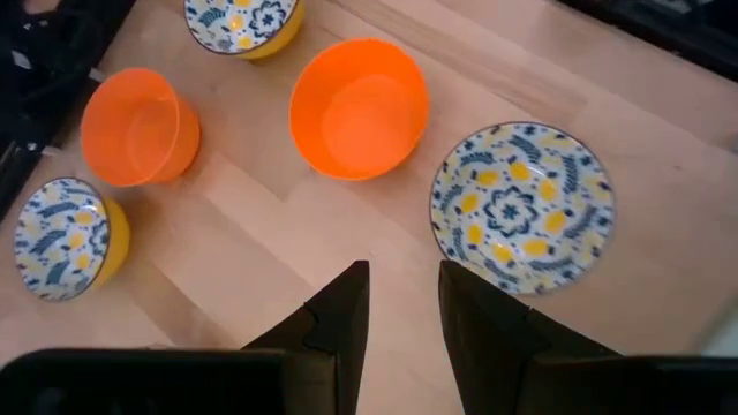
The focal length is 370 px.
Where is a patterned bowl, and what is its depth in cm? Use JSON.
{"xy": [521, 208], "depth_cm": 30.6}
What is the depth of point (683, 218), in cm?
28.6
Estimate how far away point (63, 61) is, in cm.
42.7
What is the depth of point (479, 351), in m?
0.078
